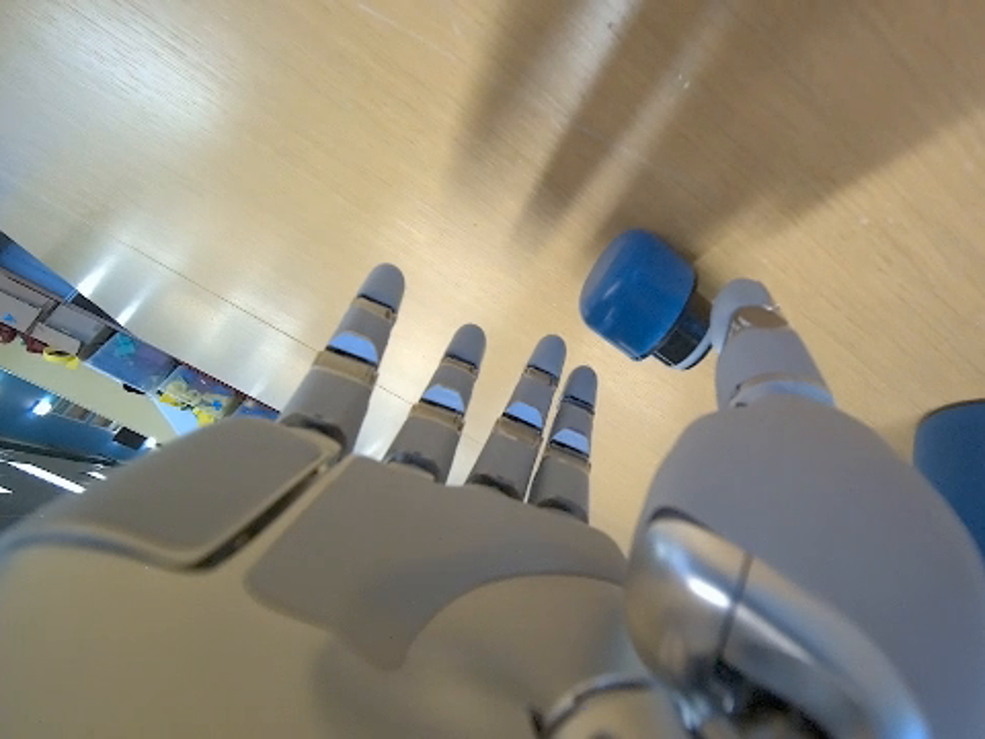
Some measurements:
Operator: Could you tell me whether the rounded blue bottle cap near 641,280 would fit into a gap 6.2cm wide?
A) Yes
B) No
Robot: A) Yes
